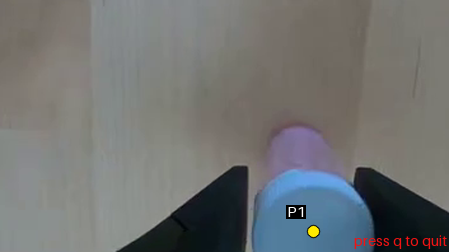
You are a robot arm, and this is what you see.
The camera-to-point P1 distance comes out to 8.2cm.
